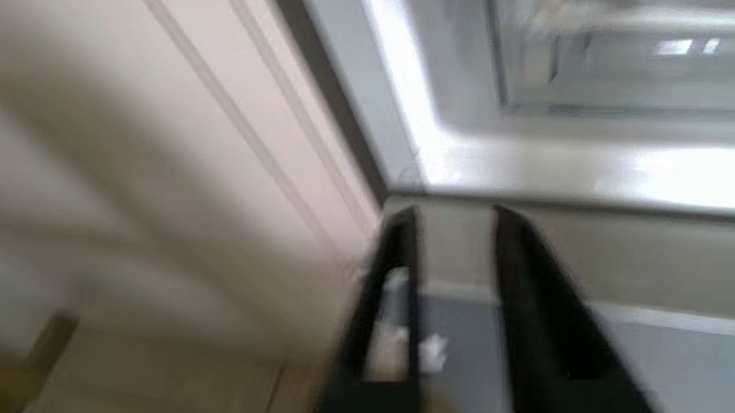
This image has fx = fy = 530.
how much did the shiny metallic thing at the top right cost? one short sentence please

i can't tell its price from a photo.

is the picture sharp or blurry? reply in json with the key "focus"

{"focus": "blurry"}

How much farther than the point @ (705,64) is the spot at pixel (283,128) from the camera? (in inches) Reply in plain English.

The spot at pixel (283,128) is farther by 4.8in.

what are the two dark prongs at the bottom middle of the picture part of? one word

gripper

